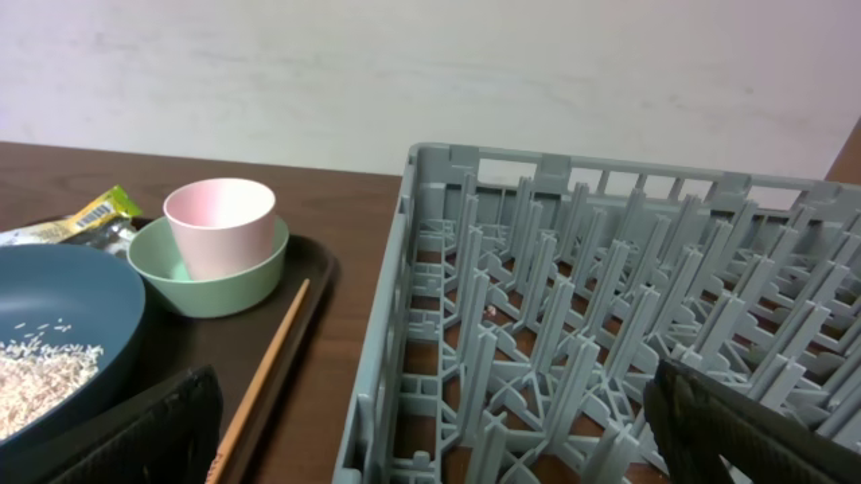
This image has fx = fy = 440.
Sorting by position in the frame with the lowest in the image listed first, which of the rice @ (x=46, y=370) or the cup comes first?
the rice
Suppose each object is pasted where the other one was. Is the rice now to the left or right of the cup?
right
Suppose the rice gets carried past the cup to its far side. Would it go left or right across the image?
right
